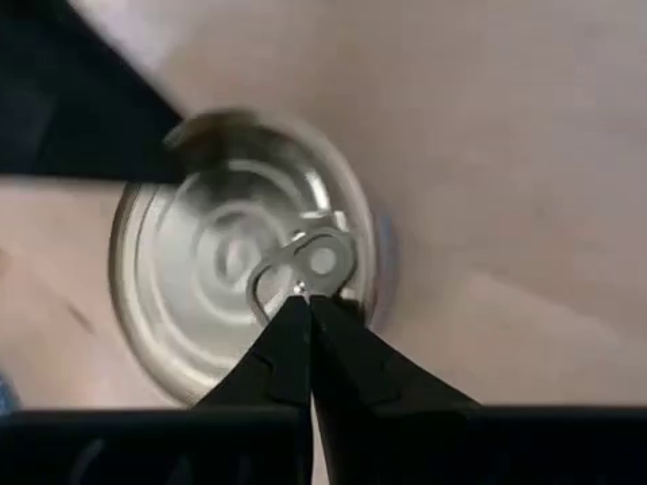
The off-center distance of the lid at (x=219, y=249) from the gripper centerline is 2.8 centimeters left.
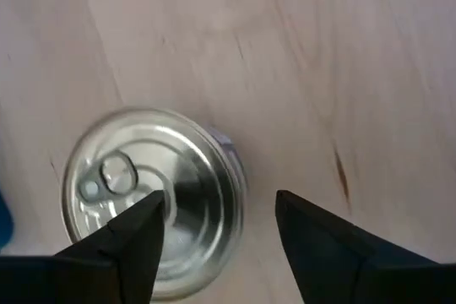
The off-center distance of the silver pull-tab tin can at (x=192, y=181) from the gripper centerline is 1.0 centimeters left.
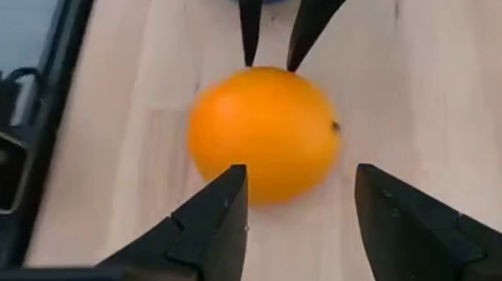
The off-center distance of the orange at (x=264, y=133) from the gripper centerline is 1.3 centimeters left.
